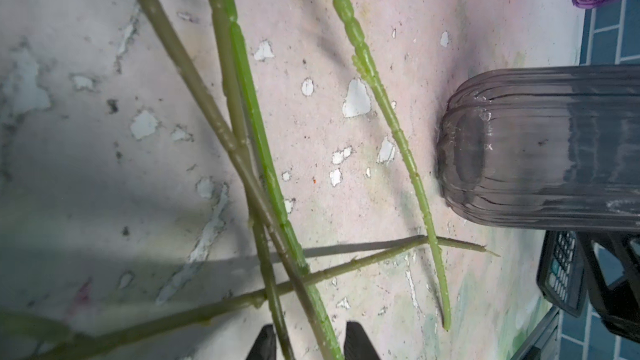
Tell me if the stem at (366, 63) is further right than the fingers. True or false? True
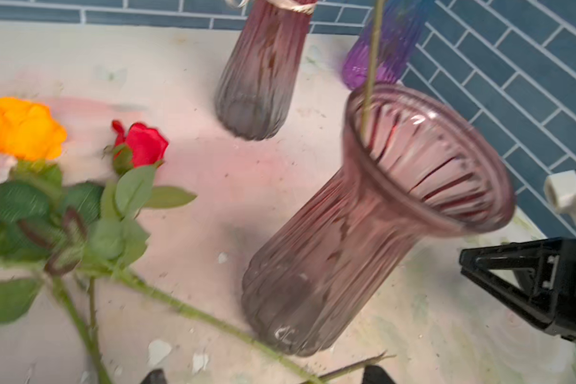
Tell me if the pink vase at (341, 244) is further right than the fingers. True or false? True
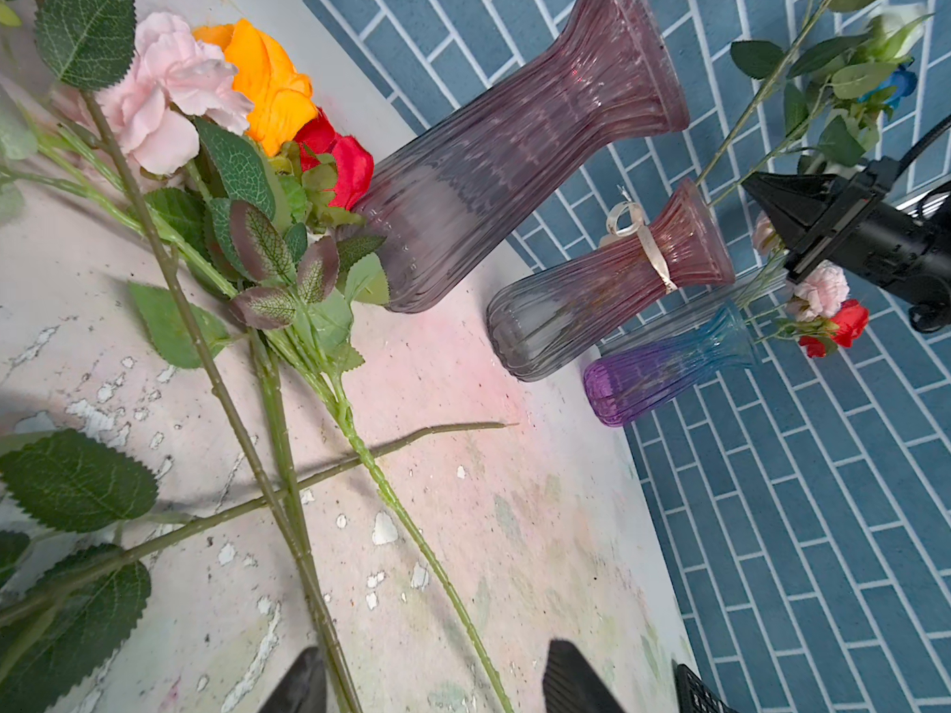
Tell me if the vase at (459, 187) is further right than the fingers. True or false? True
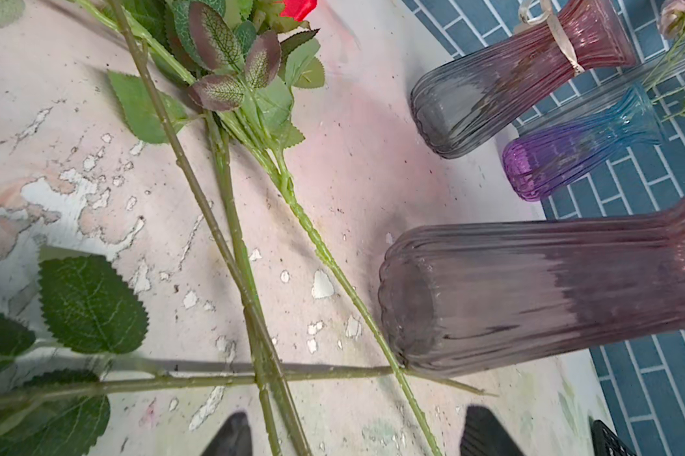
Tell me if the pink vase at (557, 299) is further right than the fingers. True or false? True
